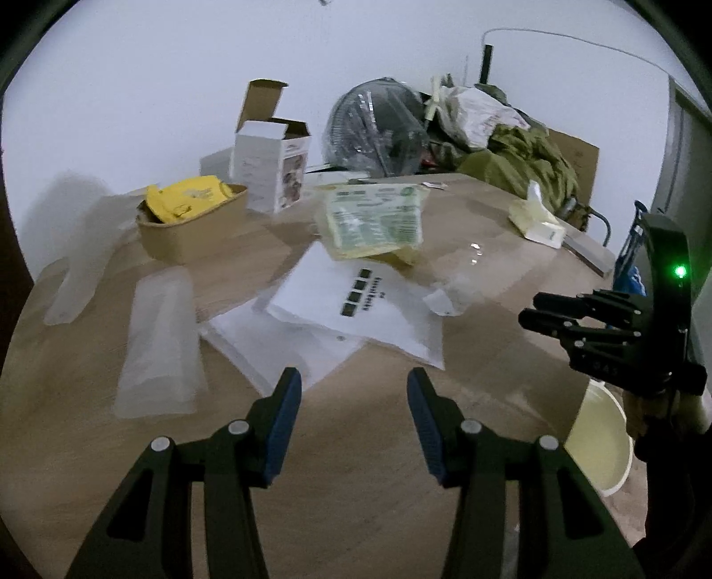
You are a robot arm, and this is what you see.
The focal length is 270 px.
Input: Estimate the distance from the camera to the spot at pixel <469, 375>.
A: 98.4 cm
B: 44.7 cm
C: 20.3 cm
D: 9.2 cm
Output: C
Input: How far does the camera sit from the spot at pixel <527, 351>?
A: 22.8 cm
B: 13.4 cm
C: 39.1 cm
Output: A
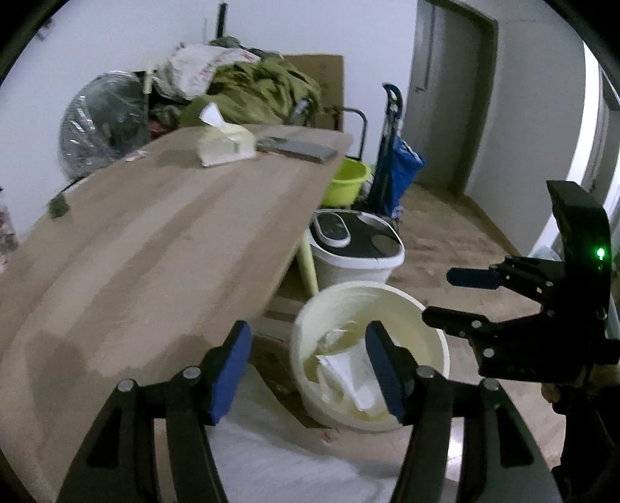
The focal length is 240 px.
Input: Estimate the distance from the camera to the spot at pixel <111, 236>.
A: 37.4 cm
B: 22.1 cm
Output: B
Input: How far does the camera sit from the spot at pixel <497, 197>?
A: 165.5 cm
B: 39.4 cm
C: 102.5 cm
D: 63.5 cm
Output: A
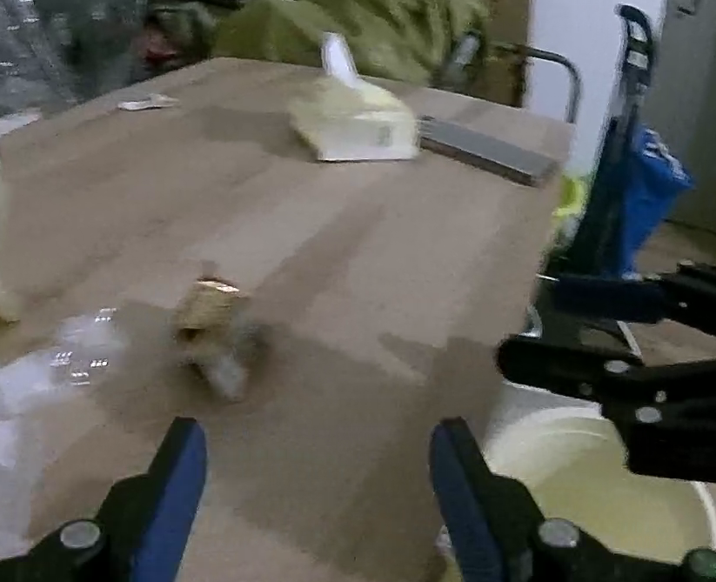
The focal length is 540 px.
Input: Estimate the distance from the camera to the spot at pixel <209, 395>.
A: 23.9 cm
B: 42.9 cm
Output: A
Input: How far does the camera sit from the spot at pixel <579, 18>?
A: 177.2 cm
B: 46.1 cm
C: 90.4 cm
Output: A
